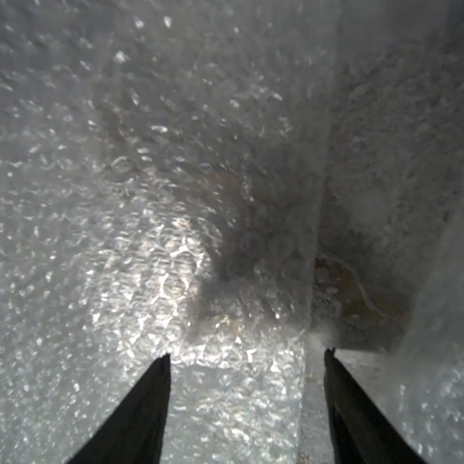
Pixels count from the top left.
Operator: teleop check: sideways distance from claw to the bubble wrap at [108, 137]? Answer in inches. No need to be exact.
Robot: Best guess: 2 inches left.
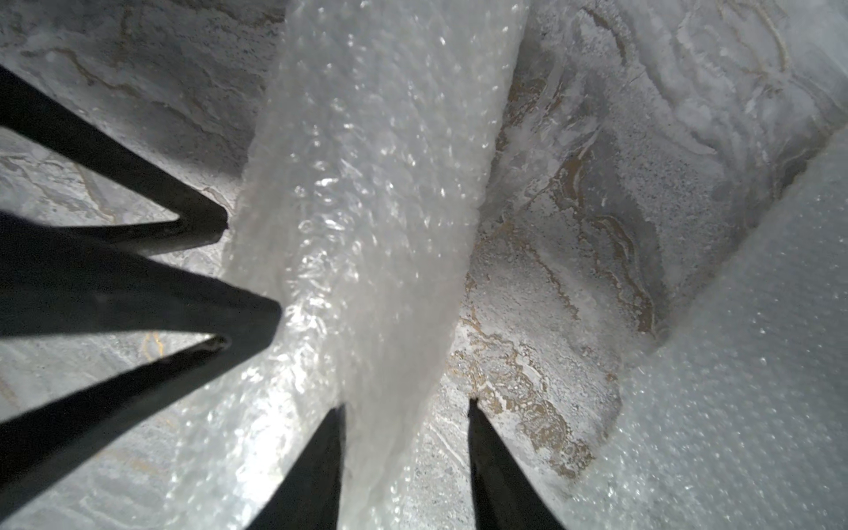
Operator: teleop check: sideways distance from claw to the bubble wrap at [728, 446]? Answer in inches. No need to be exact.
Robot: Best guess: 9 inches right.
